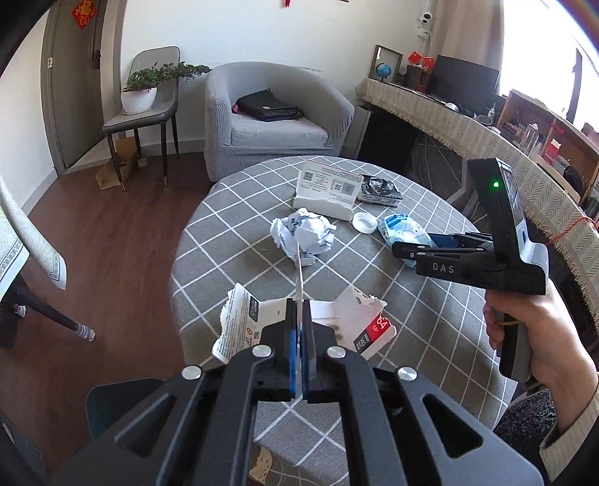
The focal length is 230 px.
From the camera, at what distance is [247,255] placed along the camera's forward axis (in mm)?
218

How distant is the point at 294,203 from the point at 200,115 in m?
1.44

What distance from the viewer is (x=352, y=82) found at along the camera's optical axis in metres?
1.33

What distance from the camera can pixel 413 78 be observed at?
3.914ft

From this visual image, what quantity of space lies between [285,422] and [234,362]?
0.305 ft

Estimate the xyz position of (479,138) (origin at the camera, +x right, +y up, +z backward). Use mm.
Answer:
(743, 447, -640)

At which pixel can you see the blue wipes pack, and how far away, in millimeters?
(403,230), 265 millimeters

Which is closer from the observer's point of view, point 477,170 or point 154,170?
point 477,170

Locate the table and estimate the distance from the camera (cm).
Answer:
(232, 232), 23.5 cm

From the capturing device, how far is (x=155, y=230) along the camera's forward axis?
2.956 feet

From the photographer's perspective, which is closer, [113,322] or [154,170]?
[113,322]

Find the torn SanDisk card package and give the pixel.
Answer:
(240, 325)

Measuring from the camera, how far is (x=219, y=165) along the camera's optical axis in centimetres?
96.5

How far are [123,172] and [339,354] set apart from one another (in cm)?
157.2

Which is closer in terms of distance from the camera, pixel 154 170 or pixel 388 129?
pixel 154 170

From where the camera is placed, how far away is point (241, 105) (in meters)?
1.10

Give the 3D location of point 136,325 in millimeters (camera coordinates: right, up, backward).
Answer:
(-539, -260, -602)

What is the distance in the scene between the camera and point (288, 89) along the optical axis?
1.15m

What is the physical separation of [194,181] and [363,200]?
1.17 meters

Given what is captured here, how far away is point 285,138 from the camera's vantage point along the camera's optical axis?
0.98m
